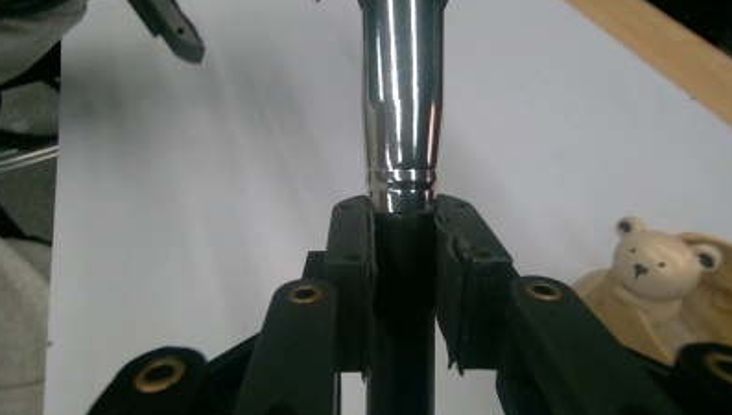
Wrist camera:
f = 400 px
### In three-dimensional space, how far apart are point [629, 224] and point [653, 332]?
about 0.043 m

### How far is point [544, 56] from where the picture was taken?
about 0.366 m

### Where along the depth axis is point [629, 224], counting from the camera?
about 0.163 m

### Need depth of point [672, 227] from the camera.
about 0.265 m

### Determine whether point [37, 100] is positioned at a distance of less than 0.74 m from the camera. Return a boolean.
false

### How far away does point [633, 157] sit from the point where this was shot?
about 0.299 m

